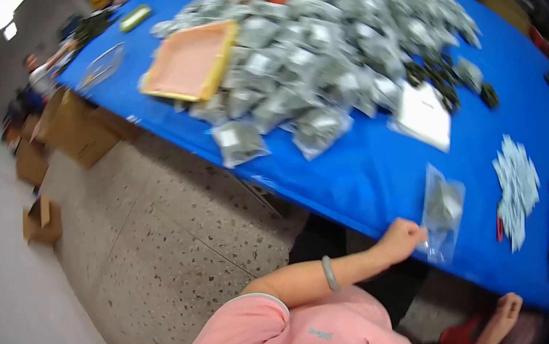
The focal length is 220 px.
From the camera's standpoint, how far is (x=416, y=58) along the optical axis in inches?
20.66

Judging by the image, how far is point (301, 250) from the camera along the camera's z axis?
2.077ft

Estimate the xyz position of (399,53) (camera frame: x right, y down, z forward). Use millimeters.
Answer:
(348, -304, 464)

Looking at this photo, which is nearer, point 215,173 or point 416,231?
point 416,231

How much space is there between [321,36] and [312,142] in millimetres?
248

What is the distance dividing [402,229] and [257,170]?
1.053 ft

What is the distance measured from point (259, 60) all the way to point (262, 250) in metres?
0.975

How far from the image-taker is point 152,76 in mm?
671

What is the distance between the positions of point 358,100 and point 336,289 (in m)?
0.390

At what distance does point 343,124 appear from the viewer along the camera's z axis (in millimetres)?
452

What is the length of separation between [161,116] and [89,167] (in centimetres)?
196.9

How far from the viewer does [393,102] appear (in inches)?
16.86

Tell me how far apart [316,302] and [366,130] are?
0.362 metres

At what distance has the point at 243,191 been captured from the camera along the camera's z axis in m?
1.324

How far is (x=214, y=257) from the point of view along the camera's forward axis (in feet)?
3.909

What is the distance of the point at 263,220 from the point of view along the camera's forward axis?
120.9 cm

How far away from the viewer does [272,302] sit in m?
0.258

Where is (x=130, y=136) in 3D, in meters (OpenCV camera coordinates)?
(-1.183, -0.292, 1.546)

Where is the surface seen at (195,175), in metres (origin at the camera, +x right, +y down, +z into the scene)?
(-0.527, 0.024, 1.429)

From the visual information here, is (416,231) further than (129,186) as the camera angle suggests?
No
